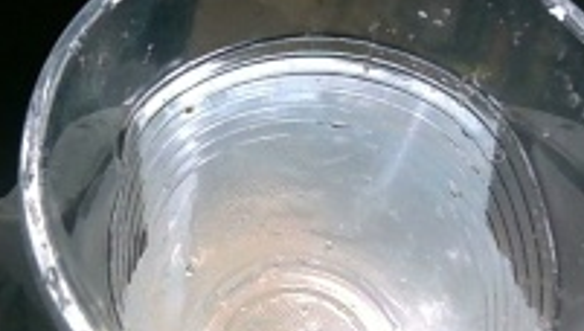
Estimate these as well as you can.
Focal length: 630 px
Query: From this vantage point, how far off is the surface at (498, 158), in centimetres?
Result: Looks like 11.8 cm.
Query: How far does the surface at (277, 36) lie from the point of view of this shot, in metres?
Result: Its depth is about 0.125 m.
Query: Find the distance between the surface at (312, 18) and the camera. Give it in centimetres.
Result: Around 12.4 cm.
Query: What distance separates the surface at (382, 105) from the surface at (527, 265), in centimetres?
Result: Looks like 4.4 cm.
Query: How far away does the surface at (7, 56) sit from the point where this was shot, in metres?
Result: About 1.055 m.
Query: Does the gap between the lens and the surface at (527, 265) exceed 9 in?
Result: No.
